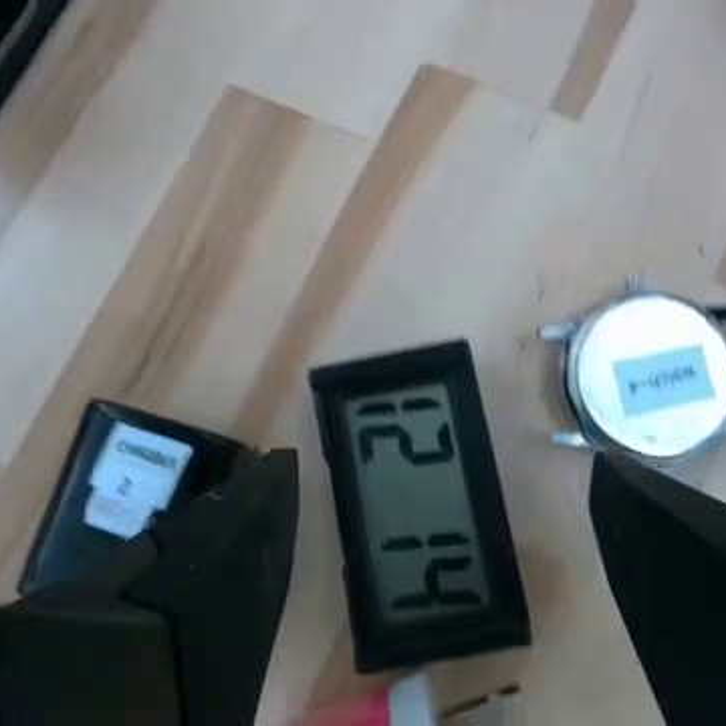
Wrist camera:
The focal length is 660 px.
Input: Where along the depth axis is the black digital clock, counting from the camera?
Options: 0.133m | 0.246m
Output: 0.133m
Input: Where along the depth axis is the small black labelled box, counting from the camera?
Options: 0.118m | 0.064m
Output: 0.118m
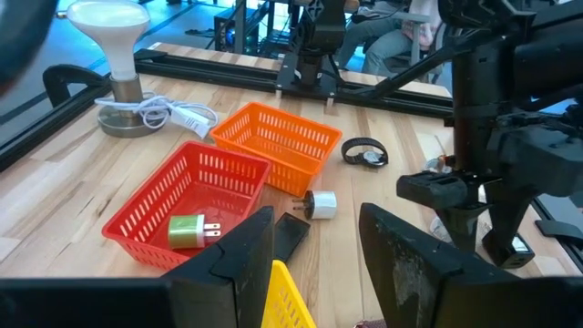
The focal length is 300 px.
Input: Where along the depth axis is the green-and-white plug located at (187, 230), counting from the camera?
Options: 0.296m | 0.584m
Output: 0.296m
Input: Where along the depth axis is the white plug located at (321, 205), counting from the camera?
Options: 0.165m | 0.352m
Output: 0.352m
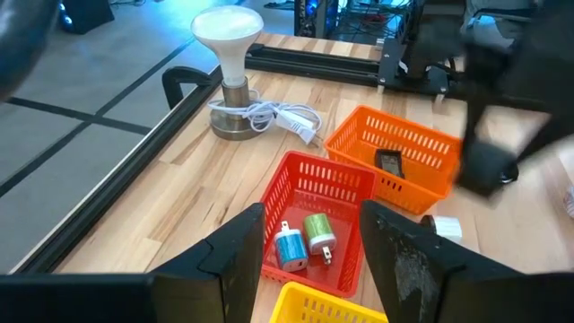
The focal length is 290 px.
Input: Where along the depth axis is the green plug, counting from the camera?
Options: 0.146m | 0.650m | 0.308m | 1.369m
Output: 0.308m
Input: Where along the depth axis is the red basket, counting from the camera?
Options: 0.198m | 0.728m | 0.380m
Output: 0.380m
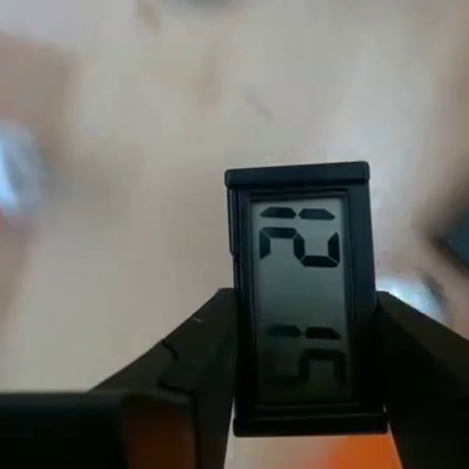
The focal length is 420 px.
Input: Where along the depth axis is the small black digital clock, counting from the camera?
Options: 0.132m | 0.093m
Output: 0.093m
